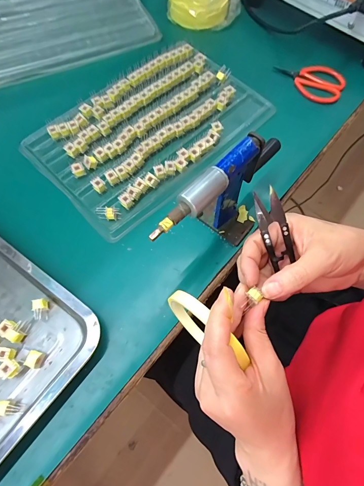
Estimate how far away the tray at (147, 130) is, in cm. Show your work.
Opposite edges: (65, 195), (244, 83)
Physical span: about 30.7 cm
Span in the image = sqrt((244 - 65)^2 + (195 - 83)^2) = 211 px
Focal length: about 290 px
Depth = focal length * physical span / span in the image = 290 * 30.7 / 211 = 42.2 cm
